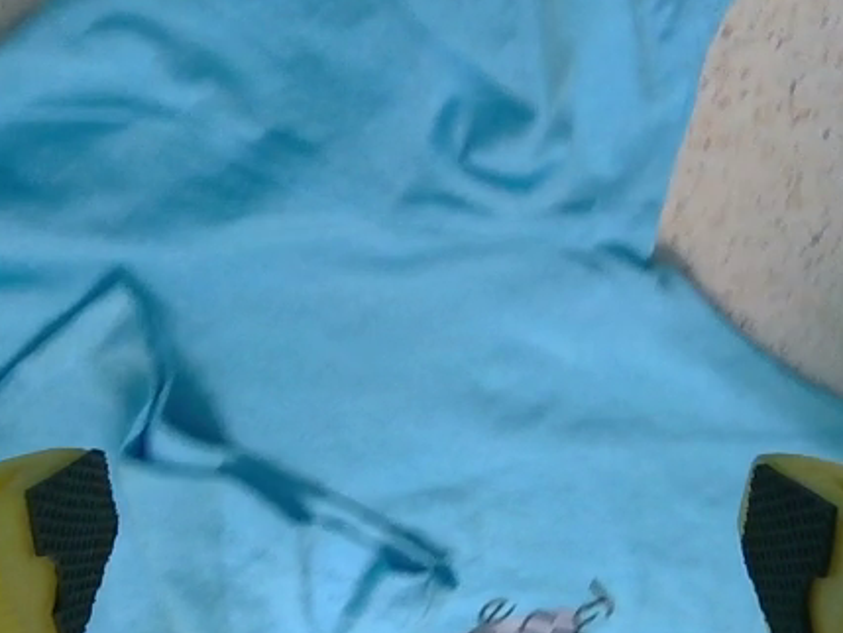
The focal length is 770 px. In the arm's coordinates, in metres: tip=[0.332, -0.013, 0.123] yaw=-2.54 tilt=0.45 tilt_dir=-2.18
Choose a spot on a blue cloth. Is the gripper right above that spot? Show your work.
Blue cloth: pixel (281, 221)
Spot straight below the gripper: (240, 224)
Error right in the picture ~ 0.011 m
Error up in the picture ~ -0.002 m
Picture right, in the arm's axes = (cos(yaw), sin(yaw)) = (cos(-2.54), sin(-2.54)) = (-0.824, -0.566)
Picture up, in the arm's axes = (-sin(yaw), cos(yaw)) = (0.566, -0.824)
Move = error right * picture right + error up * picture up = 0.011 * (-0.824, -0.566) + (-0.002) * (0.566, -0.824) = (-0.010, -0.005) m
Goal = tip + move = (0.332, -0.013) + (-0.010, -0.005) = (0.322, -0.018) m
Distance to move = sqrt((-0.010)**2 + (-0.005)**2) = 0.011 m
Lined up (within 0.02 m)? 0.011 < 0.02, so yes
